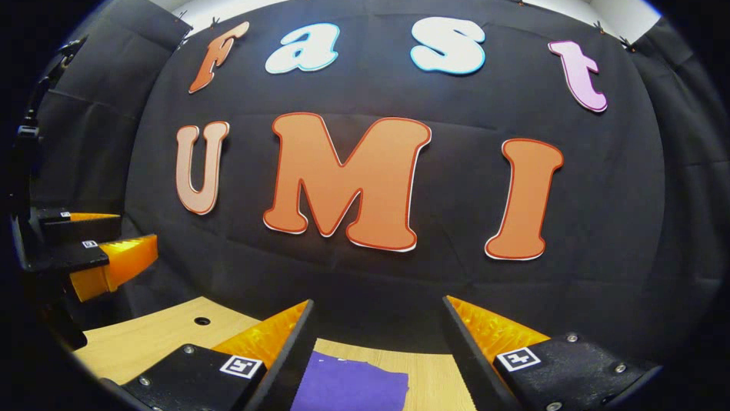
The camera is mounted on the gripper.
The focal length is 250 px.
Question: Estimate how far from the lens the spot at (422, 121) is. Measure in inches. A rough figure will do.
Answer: about 19 inches

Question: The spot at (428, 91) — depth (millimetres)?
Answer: about 465 millimetres

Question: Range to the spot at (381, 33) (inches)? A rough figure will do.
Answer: about 19 inches

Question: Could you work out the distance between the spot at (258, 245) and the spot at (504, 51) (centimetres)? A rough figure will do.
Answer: about 84 centimetres

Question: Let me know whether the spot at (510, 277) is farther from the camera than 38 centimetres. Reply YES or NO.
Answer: YES

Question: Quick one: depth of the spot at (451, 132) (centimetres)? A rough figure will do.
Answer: about 46 centimetres

